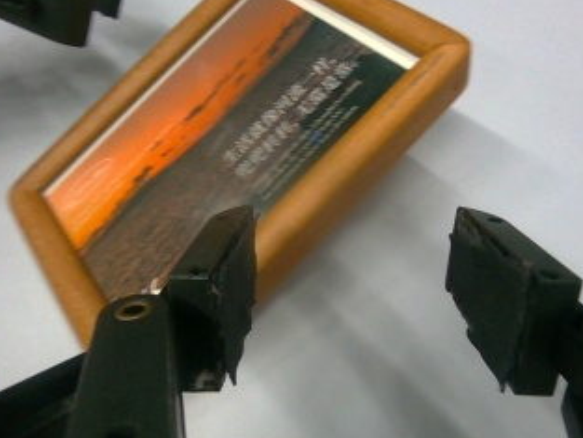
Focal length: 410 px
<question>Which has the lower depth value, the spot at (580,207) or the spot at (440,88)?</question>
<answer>the spot at (440,88)</answer>
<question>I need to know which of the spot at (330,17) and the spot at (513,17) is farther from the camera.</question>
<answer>the spot at (513,17)</answer>
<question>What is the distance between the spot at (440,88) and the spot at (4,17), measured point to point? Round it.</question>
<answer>0.18 metres</answer>
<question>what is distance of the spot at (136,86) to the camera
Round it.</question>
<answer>0.19 metres</answer>
